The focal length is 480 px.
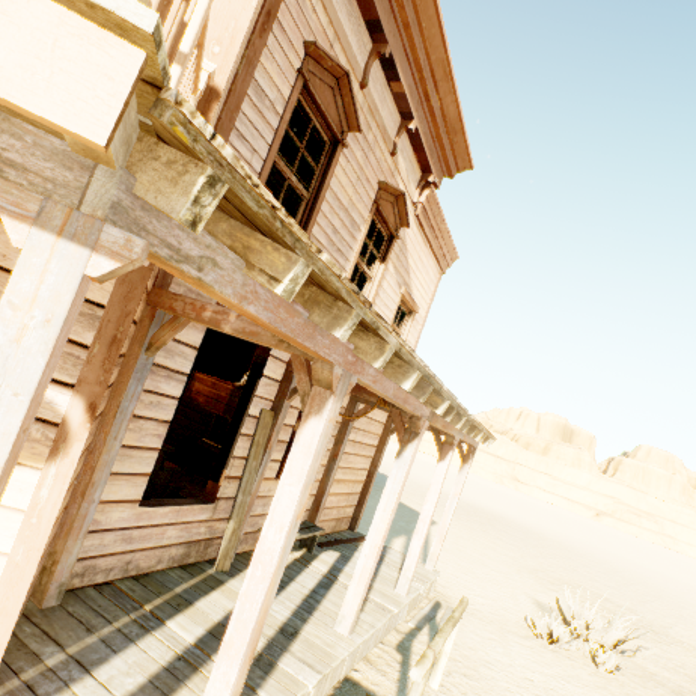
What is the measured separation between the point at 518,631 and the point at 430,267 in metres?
7.45

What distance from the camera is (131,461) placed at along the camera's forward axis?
14.2 ft

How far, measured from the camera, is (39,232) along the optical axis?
1.36 meters

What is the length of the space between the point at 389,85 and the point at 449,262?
5.08 m

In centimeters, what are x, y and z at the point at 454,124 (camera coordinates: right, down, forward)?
(168, -359, 818)

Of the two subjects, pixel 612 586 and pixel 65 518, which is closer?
pixel 65 518

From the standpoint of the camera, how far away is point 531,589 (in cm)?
1345

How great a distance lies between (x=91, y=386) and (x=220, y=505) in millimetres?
3451

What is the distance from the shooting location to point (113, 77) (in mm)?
1051

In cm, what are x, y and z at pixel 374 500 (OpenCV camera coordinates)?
(97, 603, 1870)

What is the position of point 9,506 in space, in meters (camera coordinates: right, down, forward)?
(-2.05, 0.96, 2.70)

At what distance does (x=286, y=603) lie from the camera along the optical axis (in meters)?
5.53

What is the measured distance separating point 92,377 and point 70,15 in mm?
2274

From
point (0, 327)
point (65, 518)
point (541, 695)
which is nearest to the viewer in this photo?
point (0, 327)

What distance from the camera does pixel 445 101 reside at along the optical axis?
7.66m

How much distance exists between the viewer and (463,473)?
9896 mm

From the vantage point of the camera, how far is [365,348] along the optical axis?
10.7 feet

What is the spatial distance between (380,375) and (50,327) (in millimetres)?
2777

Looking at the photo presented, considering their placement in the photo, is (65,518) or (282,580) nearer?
(65,518)

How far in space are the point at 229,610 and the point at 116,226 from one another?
4.62 m

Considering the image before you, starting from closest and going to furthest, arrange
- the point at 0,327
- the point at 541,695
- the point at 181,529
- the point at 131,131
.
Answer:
1. the point at 0,327
2. the point at 131,131
3. the point at 181,529
4. the point at 541,695

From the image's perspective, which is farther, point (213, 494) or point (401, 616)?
point (401, 616)

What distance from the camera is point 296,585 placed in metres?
6.18
